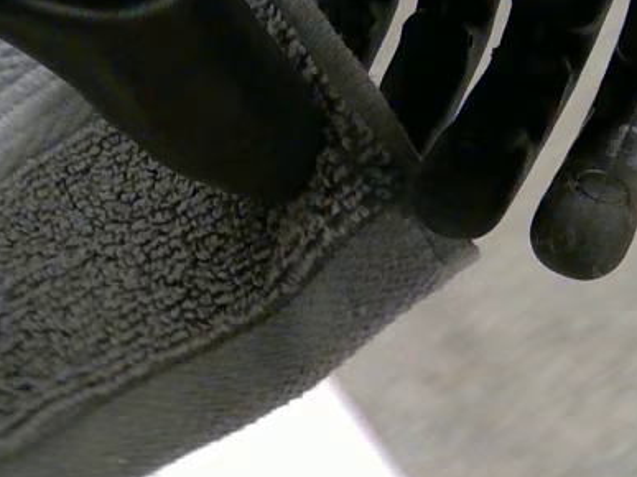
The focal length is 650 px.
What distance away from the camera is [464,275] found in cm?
69.5

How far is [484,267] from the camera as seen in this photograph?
2.254 ft

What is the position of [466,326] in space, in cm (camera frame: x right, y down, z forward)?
(16.3, 9.7, 70.0)

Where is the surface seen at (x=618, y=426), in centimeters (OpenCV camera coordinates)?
(31.4, 19.7, 64.3)

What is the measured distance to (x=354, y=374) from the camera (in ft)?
2.494

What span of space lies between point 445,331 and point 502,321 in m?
0.065

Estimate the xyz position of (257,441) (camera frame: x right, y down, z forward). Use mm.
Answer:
(-56, 189, 598)

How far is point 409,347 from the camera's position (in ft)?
2.393

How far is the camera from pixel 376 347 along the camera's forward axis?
0.747m

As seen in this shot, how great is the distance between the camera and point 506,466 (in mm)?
695

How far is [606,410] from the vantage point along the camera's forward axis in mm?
647

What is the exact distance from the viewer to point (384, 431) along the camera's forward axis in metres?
0.750

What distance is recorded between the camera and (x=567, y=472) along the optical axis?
0.669m
